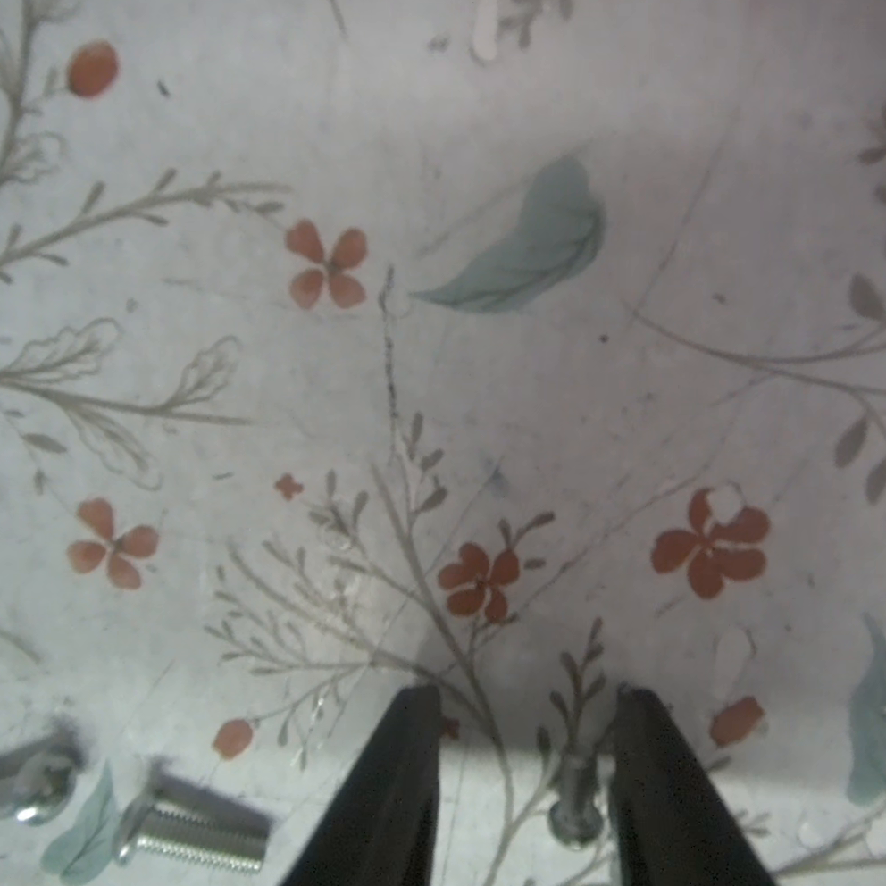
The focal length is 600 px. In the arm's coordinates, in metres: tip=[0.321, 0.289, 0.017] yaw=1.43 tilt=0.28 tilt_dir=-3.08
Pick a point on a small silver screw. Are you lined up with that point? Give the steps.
Small silver screw: pixel (165, 832)
Going straight down, the gripper lands at: (529, 706)
Error right in the picture ≈ -0.062 m
Error up in the picture ≈ -0.021 m
Picture right, in the arm's axes = (cos(yaw), sin(yaw)) = (cos(1.43), sin(1.43)) = (0.140, 0.990)
Picture up, in the arm's axes = (-sin(yaw), cos(yaw)) = (-0.990, 0.140)
Move = error right × picture right + error up × picture up = -0.062 × (0.140, 0.990) + (-0.021) × (-0.990, 0.140) = (0.012, -0.064) m
Goal = tip + move = (0.321, 0.289) + (0.012, -0.064) = (0.333, 0.225) m
Length of the move = √(0.012² + (-0.064)²) = 0.065 m
Lined up (within 0.02 m)? 0.065 ≥ 0.02, so no
